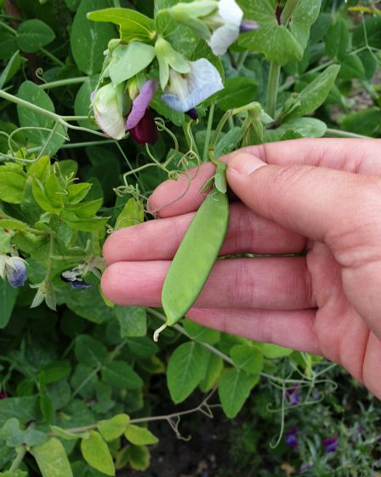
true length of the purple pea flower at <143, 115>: 24 mm.
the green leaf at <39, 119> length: 38 mm.
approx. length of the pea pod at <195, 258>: 71 mm.
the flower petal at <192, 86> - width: 23 mm.
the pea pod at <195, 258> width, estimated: 17 mm.
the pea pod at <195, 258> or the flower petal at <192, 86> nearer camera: The flower petal.
